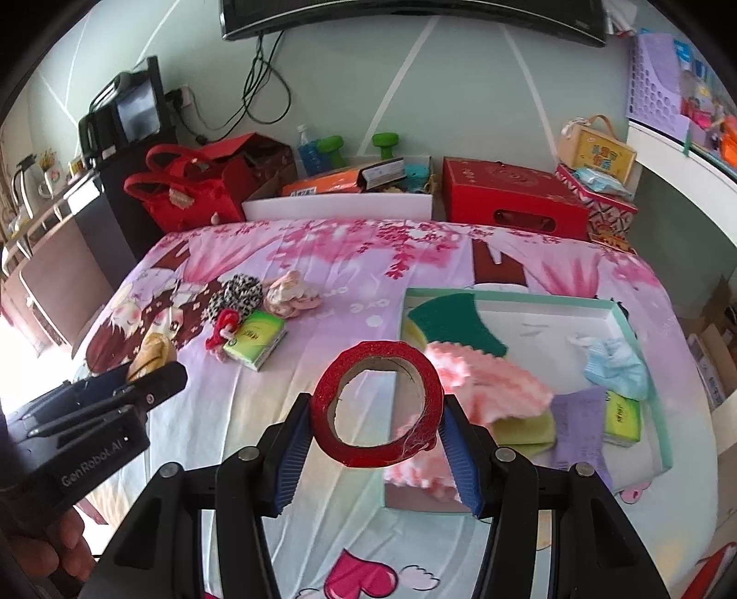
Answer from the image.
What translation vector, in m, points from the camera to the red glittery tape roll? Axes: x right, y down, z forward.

(0.010, 0.014, 0.119)

